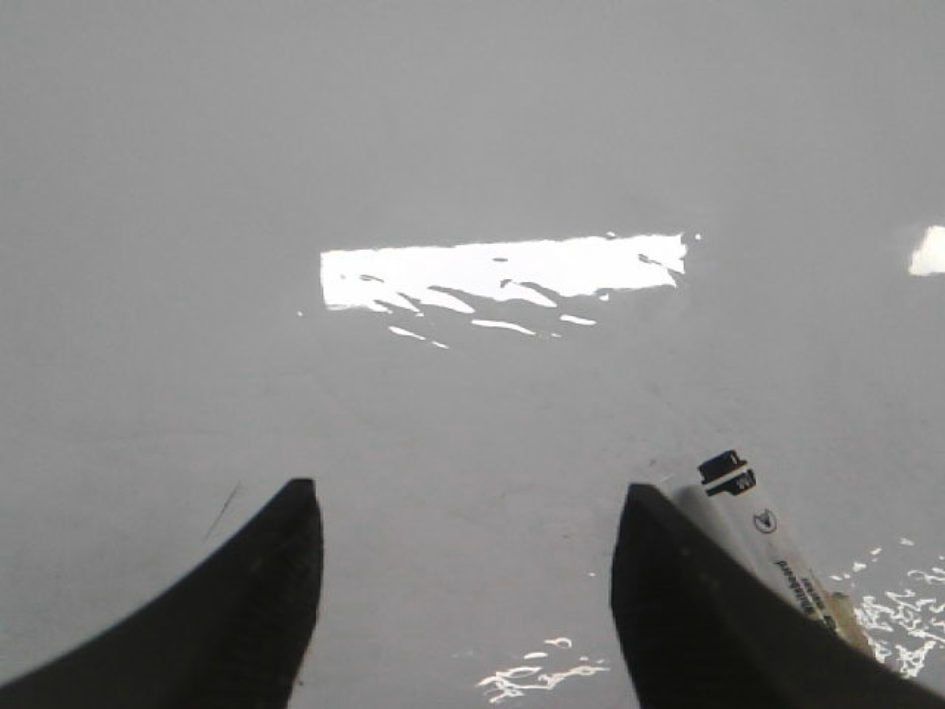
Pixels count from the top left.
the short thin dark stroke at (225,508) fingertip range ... 12.1cm
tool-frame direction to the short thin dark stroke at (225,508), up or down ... down
